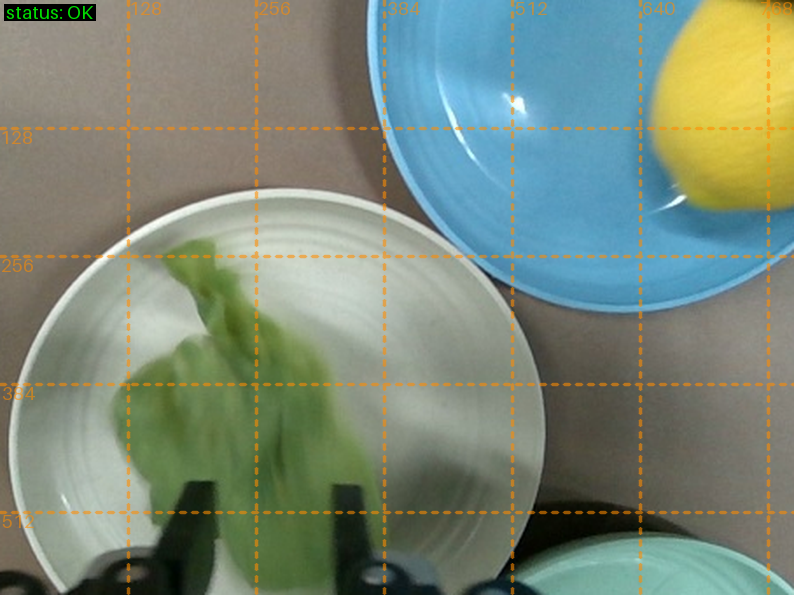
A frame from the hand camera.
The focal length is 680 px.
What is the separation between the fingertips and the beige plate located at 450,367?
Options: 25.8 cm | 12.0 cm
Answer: 12.0 cm
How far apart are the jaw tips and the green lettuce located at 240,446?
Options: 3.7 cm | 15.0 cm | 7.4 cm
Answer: 7.4 cm
